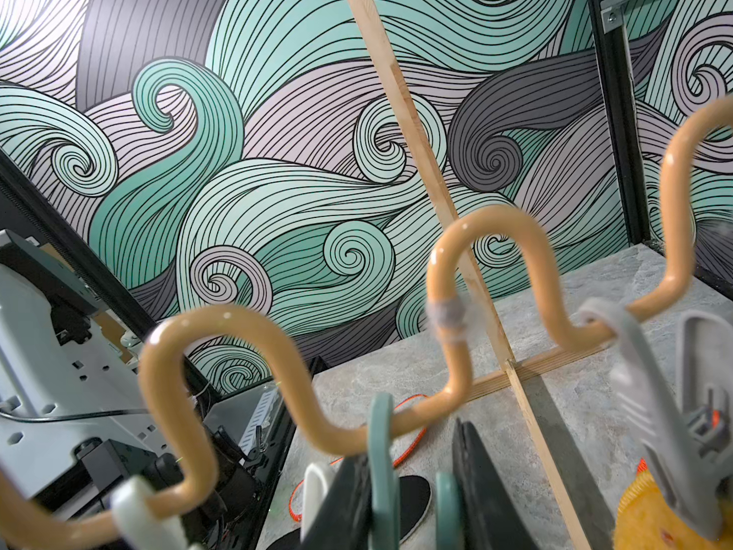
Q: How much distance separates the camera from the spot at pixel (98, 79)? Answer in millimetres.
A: About 648 millimetres.
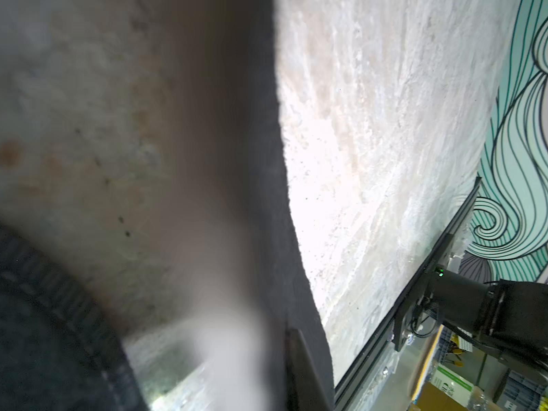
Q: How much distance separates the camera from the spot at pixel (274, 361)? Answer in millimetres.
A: About 118 millimetres.
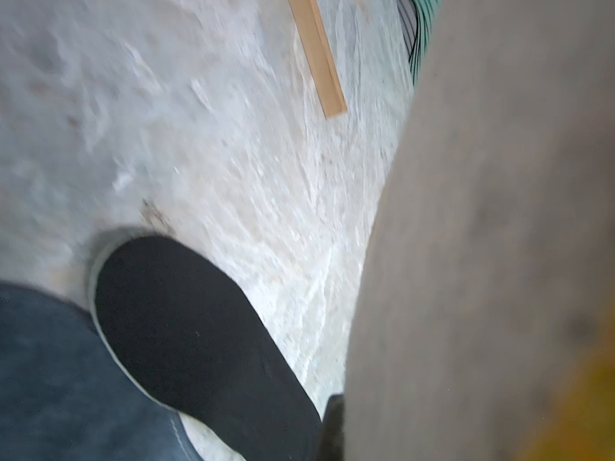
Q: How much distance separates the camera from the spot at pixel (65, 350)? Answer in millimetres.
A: About 160 millimetres.
